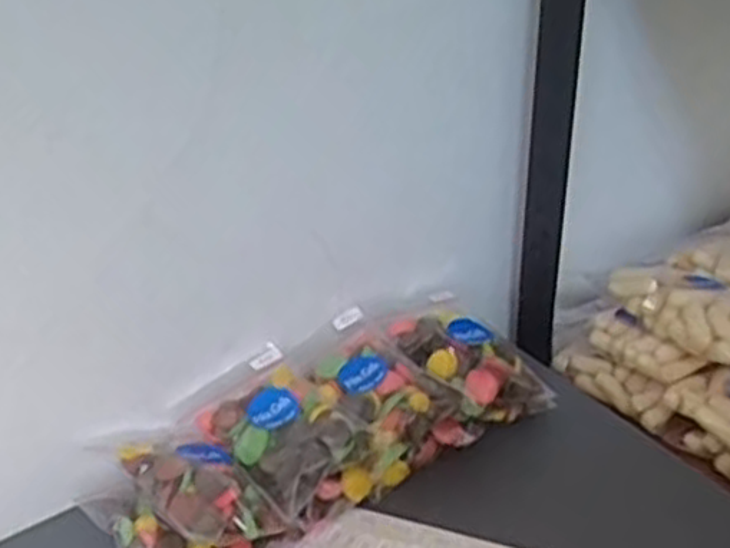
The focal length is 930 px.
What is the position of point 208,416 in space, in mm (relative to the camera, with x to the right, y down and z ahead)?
(-89, 81, 529)

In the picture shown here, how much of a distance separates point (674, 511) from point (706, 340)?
4.56 inches

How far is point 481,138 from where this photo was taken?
603 millimetres

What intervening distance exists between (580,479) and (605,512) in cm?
2.4

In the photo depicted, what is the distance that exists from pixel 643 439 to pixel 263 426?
23.7cm

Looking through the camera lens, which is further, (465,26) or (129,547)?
(465,26)

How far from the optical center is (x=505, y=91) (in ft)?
1.887

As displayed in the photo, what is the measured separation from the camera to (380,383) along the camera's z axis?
1.756 ft

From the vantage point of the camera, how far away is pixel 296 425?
51.5 centimetres

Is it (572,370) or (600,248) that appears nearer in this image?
(572,370)

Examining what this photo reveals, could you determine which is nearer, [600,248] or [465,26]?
[465,26]

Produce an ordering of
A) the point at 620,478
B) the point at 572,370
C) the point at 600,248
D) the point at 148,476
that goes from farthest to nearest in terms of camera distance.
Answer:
the point at 600,248
the point at 572,370
the point at 620,478
the point at 148,476

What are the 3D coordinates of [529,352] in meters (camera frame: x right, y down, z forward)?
(0.117, 0.055, 0.654)

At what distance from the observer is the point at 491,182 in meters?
0.621

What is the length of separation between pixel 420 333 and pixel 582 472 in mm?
126

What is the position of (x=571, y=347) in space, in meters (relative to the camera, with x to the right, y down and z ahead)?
(0.145, 0.052, 0.647)

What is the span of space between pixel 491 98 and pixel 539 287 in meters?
0.136

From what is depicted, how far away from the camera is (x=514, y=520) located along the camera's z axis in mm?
507

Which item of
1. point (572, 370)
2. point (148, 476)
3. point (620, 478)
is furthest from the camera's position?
point (572, 370)

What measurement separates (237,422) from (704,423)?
28.5 cm

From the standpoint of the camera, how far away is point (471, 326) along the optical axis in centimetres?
58.0

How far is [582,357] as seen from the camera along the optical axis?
64.3cm

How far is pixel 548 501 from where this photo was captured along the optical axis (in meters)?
0.518
